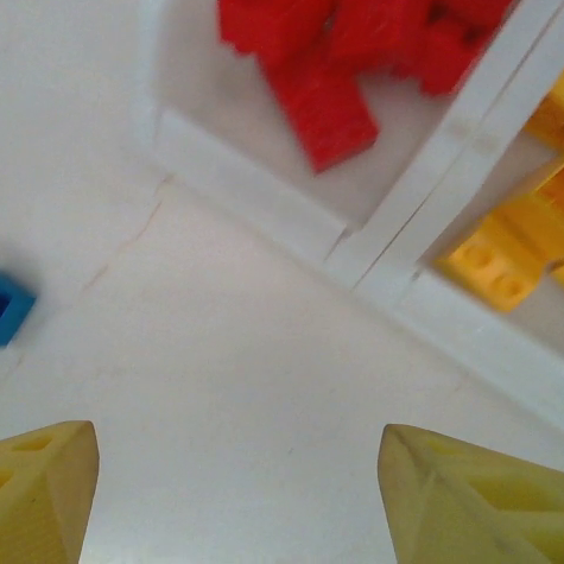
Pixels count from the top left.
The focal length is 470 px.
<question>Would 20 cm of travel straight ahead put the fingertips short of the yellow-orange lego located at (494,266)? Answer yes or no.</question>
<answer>No.</answer>
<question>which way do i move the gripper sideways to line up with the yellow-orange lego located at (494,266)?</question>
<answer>Right.</answer>
